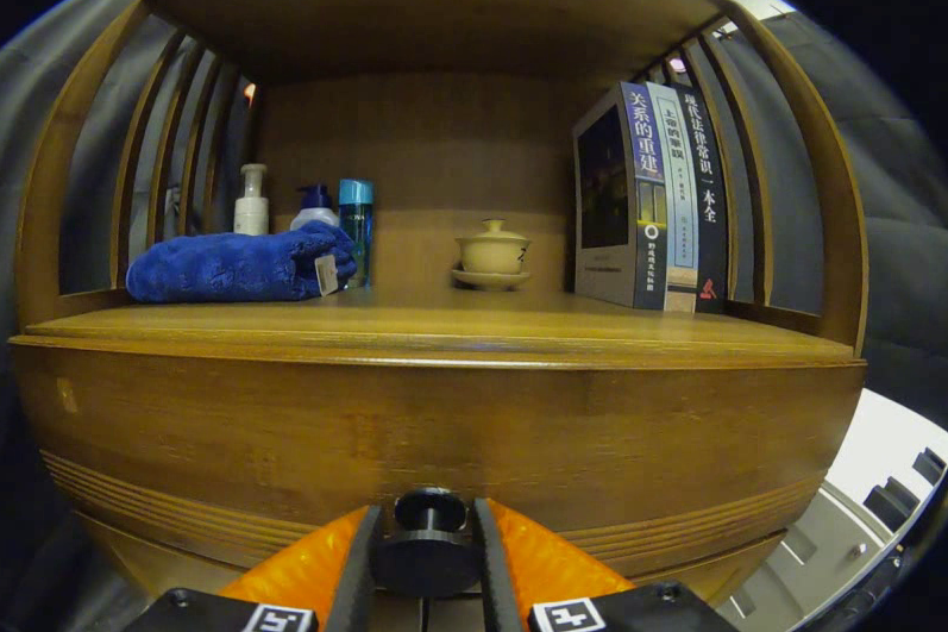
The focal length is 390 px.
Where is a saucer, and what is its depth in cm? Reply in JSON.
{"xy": [491, 281], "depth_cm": 40.1}
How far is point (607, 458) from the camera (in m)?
0.154
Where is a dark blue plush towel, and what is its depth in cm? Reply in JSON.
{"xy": [227, 266], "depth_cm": 25.9}
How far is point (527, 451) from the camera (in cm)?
15.3
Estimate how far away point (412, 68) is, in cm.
41.8
